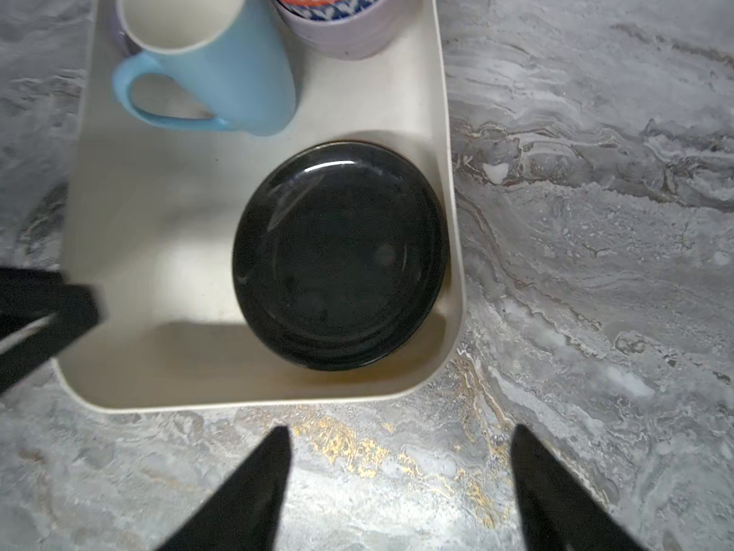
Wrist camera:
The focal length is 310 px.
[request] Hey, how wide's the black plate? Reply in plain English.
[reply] The black plate has a width of 15.1 cm.
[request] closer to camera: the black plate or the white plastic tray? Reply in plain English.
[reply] In this photo, of the black plate and the white plastic tray, the one closer to the camera is the black plate.
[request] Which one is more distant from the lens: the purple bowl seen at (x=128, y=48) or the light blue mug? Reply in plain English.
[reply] Depth comparison of the purple bowl seen at (x=128, y=48) and the light blue mug: the farther is the purple bowl.
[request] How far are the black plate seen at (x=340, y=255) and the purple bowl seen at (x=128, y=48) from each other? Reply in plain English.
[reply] The actual distance between the black plate seen at (x=340, y=255) and the purple bowl seen at (x=128, y=48) is close to 22.8 cm.
